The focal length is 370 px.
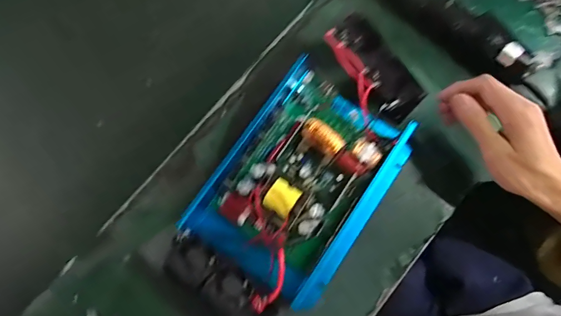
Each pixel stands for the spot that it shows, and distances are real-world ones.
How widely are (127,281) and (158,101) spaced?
0.290 metres

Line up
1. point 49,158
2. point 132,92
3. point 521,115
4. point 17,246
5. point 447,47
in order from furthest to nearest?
point 49,158 → point 17,246 → point 132,92 → point 447,47 → point 521,115

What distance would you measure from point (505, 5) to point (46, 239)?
107.6cm

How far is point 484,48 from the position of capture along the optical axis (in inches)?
16.15

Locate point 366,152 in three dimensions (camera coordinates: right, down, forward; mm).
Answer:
(88, -6, 376)

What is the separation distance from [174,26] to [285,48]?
0.691 feet

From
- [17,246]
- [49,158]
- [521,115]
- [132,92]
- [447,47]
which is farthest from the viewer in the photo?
[49,158]

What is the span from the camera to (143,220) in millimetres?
417

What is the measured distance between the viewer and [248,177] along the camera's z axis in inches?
14.89

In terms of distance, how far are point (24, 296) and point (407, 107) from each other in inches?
36.09

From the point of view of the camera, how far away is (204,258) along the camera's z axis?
1.177 feet

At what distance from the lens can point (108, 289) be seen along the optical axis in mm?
393

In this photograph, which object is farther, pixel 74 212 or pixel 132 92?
pixel 74 212

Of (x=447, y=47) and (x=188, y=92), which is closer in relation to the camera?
(x=447, y=47)

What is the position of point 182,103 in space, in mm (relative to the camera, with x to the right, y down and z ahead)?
(-149, -82, 595)

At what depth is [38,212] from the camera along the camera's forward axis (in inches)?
38.53

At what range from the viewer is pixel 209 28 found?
58.9cm

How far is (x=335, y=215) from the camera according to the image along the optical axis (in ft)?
1.263

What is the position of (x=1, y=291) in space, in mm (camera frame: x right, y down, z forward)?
(-601, 291, 829)

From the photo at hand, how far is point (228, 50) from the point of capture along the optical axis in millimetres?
599

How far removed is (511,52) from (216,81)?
406 millimetres

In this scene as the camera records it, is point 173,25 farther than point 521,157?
Yes

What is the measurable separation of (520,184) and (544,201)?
0.028 metres
